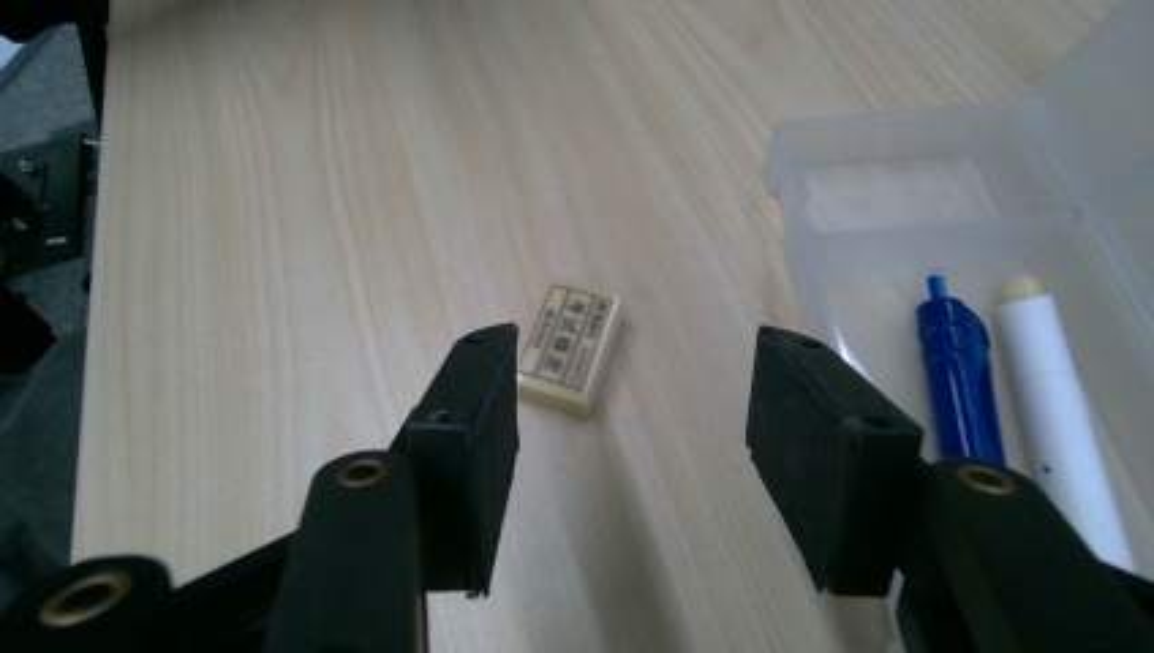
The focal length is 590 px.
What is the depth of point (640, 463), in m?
0.151
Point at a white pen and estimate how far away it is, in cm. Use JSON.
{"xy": [1054, 395], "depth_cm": 14.0}
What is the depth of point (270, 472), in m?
0.155
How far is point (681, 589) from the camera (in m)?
0.137
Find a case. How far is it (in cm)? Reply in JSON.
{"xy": [899, 205], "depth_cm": 18.3}
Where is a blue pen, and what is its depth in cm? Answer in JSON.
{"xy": [956, 368], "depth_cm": 14.6}
